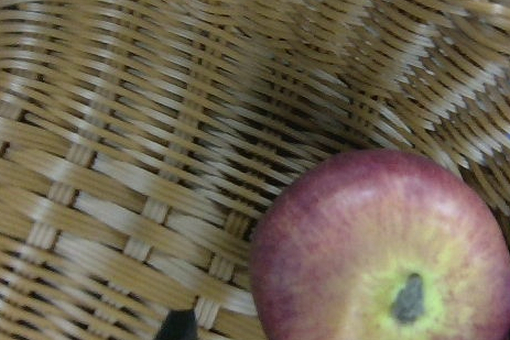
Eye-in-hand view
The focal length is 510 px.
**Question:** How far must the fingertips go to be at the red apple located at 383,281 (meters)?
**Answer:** 0.032 m

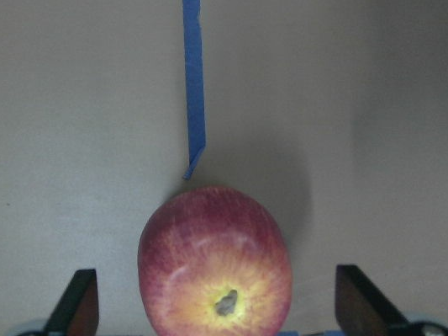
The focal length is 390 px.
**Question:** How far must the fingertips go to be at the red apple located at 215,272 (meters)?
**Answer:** 0.009 m

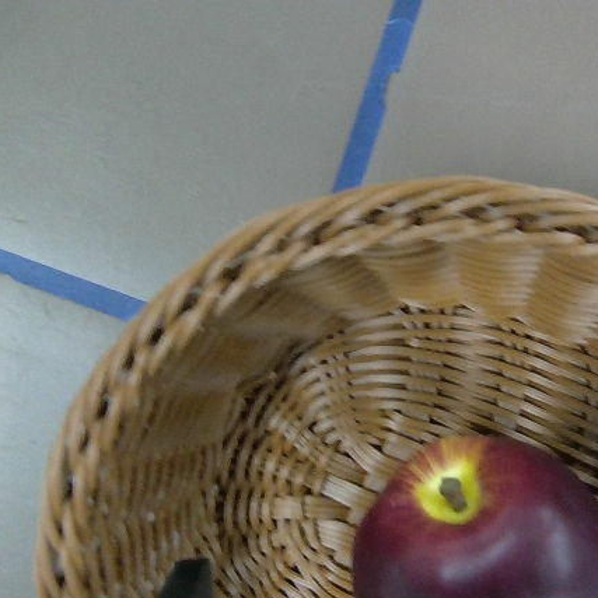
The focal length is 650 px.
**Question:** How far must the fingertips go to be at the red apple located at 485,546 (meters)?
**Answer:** 0.029 m

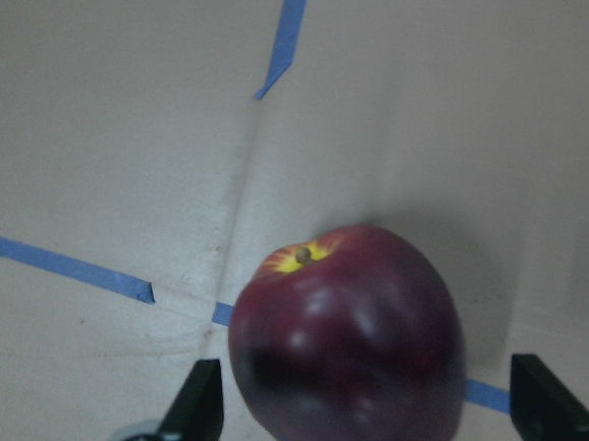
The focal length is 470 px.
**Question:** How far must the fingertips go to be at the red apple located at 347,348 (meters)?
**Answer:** 0.009 m

